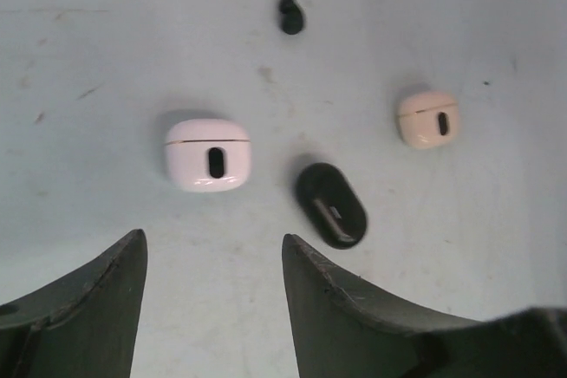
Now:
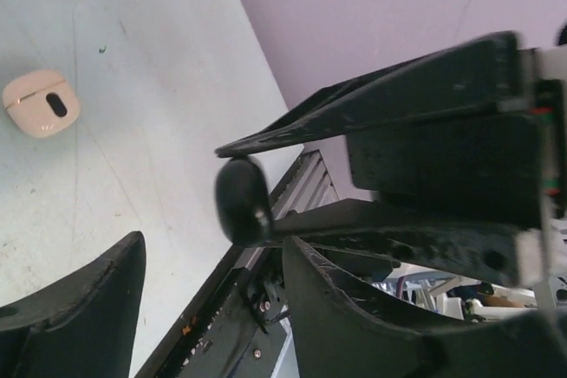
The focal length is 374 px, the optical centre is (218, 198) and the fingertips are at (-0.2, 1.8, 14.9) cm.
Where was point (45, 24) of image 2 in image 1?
[447, 52]
